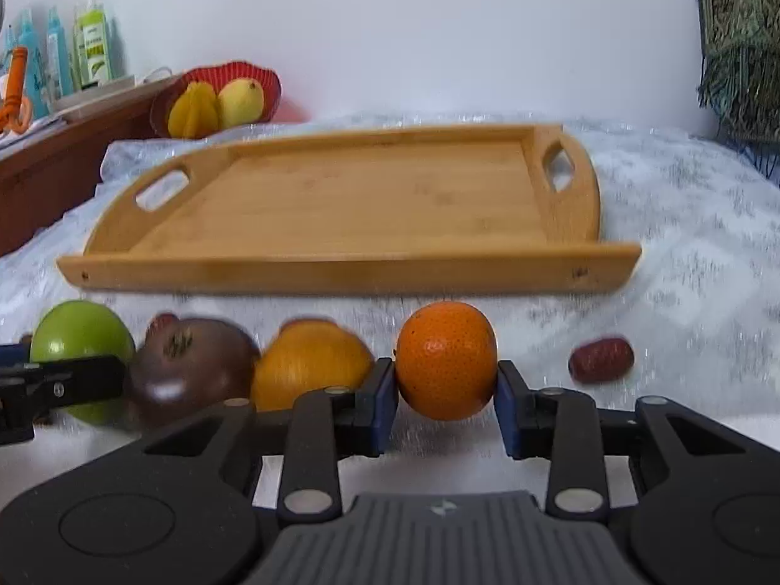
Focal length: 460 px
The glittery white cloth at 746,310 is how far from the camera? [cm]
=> About 21.5 centimeters.
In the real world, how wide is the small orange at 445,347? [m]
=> About 0.028 meters.
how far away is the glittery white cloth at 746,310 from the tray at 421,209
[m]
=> About 0.216 meters.
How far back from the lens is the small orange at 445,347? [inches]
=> About 4.8 inches.
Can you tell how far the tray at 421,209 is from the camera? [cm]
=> About 31.3 centimeters.
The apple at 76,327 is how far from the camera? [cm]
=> About 15.7 centimeters.
